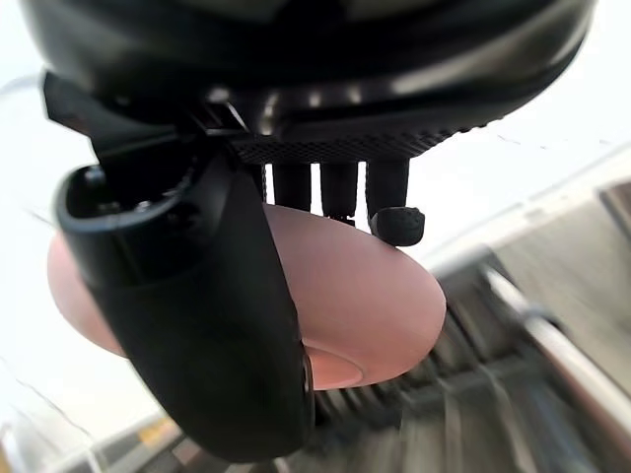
The spot at x=346, y=330 — depth? Round it.
around 9 cm
In this picture, how far from the camera is the spot at x=218, y=357? Round it.
around 6 cm
i need the depth for the spot at x=529, y=379
Round it.
around 15 cm
Find the real distance, not the image one, between the spot at x=218, y=357 and the spot at x=131, y=238. Round it.
around 3 cm
The spot at x=355, y=134 is how far from the camera? Round it.
around 6 cm
